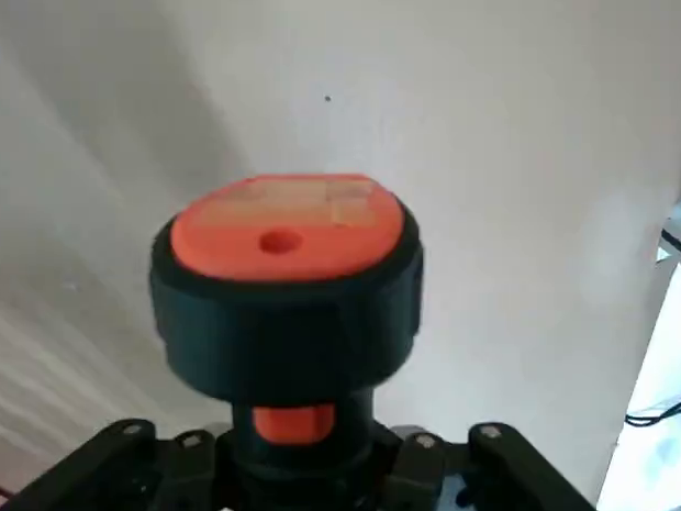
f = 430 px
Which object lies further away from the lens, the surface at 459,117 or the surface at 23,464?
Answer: the surface at 23,464
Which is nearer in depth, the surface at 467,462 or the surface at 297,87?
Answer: the surface at 467,462
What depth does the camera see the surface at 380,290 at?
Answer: about 73 millimetres
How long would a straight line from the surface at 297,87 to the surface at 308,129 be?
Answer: about 26 millimetres
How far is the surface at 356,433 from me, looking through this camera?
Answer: about 94 millimetres
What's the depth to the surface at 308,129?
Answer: about 267 millimetres
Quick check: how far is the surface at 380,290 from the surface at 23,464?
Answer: about 498 millimetres
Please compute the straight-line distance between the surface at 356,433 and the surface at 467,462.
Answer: about 31 millimetres
